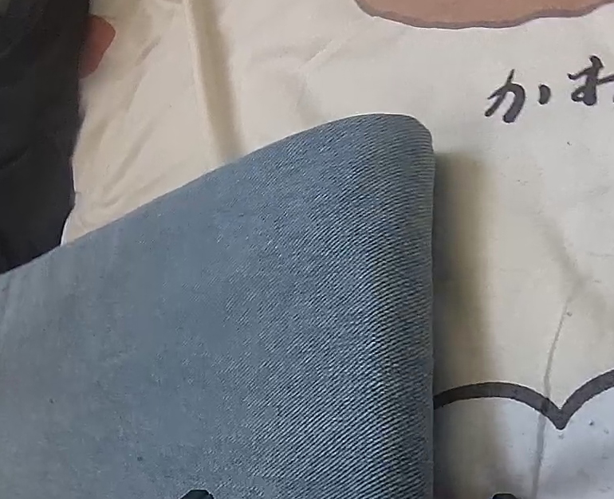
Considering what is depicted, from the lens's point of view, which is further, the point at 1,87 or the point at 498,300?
the point at 1,87

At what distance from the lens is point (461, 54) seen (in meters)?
0.19

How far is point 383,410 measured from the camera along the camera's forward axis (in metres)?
0.12

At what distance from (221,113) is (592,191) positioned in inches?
7.50

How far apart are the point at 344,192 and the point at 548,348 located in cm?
6.3

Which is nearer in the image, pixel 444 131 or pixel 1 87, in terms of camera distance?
pixel 444 131

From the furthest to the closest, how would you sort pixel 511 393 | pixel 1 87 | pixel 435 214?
pixel 1 87 > pixel 435 214 > pixel 511 393

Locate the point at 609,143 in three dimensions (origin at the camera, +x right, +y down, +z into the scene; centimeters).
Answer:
(7.8, -3.1, 14.1)

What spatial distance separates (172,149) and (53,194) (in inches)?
5.48

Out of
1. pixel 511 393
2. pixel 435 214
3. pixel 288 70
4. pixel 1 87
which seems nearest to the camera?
pixel 511 393

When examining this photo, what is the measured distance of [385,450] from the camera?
120 mm

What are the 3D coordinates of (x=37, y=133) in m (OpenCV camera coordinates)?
(-0.193, -0.089, 0.394)

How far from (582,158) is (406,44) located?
0.09 meters

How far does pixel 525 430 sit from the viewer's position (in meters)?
0.13

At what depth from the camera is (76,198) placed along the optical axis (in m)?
0.39

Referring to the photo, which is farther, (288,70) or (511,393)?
(288,70)

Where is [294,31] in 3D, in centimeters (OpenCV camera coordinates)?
(-0.7, -10.4, 27.1)

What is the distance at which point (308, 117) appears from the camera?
0.783 ft

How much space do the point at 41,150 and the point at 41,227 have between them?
55mm

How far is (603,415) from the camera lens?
11.8 cm

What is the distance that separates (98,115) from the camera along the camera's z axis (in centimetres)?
38.8

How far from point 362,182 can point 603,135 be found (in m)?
0.07

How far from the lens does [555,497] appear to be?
0.393ft
